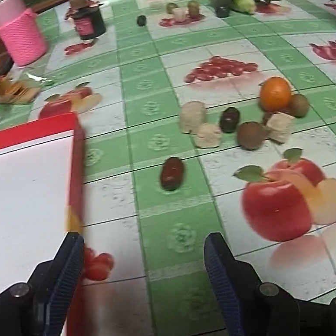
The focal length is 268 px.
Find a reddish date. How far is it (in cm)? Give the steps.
Location: (172, 173)
Edge pixels: (172, 156), (172, 191)
Apparent size = 191 - 156 = 35 px
Actual size ≈ 2.8 cm
Depth = focal length · actual size / apparent size = 268 · 2.8 / 35 = 21.4 cm
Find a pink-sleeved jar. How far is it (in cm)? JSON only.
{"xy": [17, 22], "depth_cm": 40.6}
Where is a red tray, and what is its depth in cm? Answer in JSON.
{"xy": [78, 174], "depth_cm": 22.4}
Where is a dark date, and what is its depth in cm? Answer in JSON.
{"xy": [229, 119], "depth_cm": 22.8}
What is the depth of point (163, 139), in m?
0.250
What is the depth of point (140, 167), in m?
0.233
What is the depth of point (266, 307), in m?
0.068
